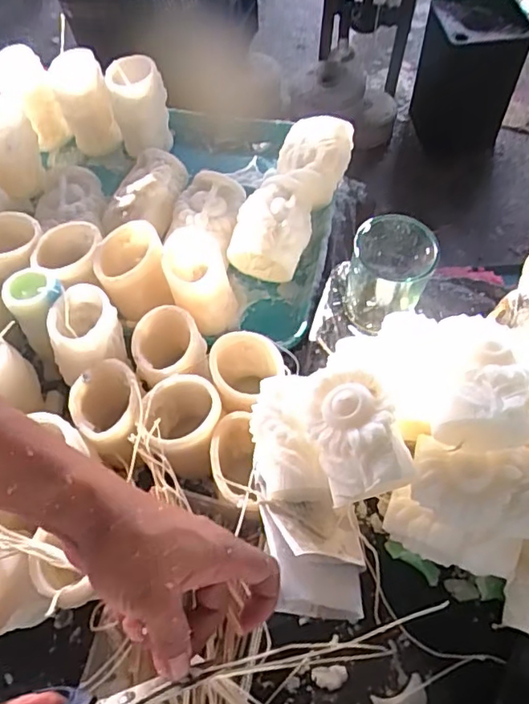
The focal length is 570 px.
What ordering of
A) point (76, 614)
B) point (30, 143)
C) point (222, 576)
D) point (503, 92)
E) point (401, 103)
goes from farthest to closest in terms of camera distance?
point (401, 103), point (503, 92), point (30, 143), point (76, 614), point (222, 576)

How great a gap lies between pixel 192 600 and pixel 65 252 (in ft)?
1.213

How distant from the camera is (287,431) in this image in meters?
0.430

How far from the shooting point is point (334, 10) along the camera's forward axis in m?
1.756

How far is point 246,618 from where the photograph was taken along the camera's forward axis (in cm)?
36.3

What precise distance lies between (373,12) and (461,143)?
0.472 metres

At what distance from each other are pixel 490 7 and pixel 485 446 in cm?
165.6

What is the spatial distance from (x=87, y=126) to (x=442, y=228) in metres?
1.226

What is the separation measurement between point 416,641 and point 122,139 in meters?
0.659

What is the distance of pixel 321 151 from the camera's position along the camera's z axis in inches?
26.12

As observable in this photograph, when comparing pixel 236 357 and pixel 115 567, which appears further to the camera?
pixel 236 357

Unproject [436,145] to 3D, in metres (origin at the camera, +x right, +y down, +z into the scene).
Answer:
(0.538, -0.646, 1.789)

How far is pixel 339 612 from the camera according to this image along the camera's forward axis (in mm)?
412

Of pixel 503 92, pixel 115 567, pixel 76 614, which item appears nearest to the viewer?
pixel 115 567

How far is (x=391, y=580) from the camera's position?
1.464 ft

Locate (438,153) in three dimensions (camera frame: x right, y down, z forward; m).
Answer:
(0.546, -0.622, 1.790)

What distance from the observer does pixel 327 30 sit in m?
1.791

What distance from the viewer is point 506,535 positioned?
1.301 feet

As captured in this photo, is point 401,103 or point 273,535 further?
point 401,103

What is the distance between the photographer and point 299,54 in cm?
216.2

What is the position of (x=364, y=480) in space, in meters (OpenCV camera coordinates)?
(0.066, 0.086, 0.376)

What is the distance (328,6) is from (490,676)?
6.128 feet

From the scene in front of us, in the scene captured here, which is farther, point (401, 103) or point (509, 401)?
point (401, 103)
